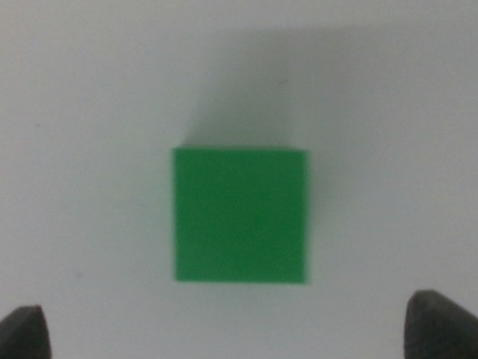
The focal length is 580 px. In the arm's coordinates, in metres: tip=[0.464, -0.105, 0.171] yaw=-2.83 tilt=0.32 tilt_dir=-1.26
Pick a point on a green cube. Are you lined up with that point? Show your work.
Green cube: pixel (240, 184)
Spot straight below the gripper: (229, 262)
Offset right in the picture ~ 0.005 m
Offset up in the picture ~ 0.028 m
Picture right, in the arm's axes = (cos(yaw), sin(yaw)) = (cos(-2.83), sin(-2.83)) = (-0.952, -0.307)
Picture up, in the arm's axes = (-sin(yaw), cos(yaw)) = (0.307, -0.952)
Move = offset right * picture right + offset up * picture up = 0.005 * (-0.952, -0.307) + 0.028 * (0.307, -0.952) = (0.004, -0.028) m
Goal = tip + move = (0.464, -0.105) + (0.004, -0.028) = (0.468, -0.133) m
Length of the move = sqrt(0.004**2 + (-0.028)**2) = 0.028 m
Lined up (within 0.02 m)? 0.028 >= 0.02, so no
